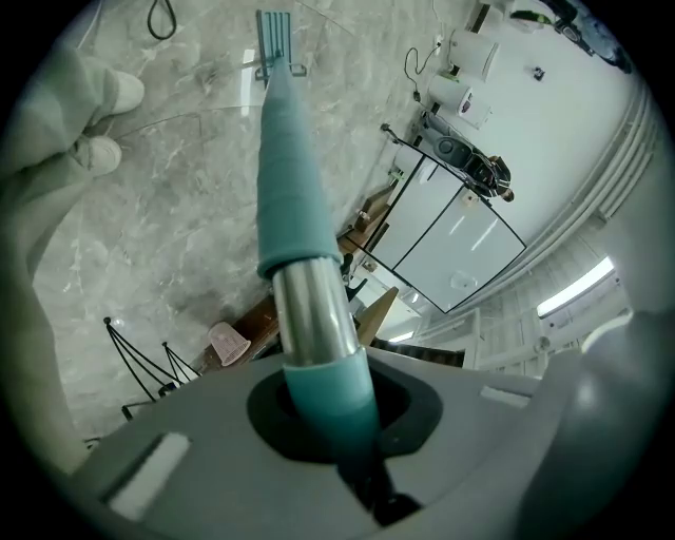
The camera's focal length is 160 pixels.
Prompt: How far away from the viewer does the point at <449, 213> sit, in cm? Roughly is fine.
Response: 127 cm.

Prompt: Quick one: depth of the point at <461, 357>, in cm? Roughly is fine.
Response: It's roughly 197 cm from the lens.

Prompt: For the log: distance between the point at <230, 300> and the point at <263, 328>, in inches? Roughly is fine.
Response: Estimated: 17 in.

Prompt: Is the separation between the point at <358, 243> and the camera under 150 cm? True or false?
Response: False.

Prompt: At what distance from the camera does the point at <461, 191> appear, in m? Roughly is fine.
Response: It's roughly 1.12 m from the lens.

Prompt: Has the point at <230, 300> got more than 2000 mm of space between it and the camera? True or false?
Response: False.

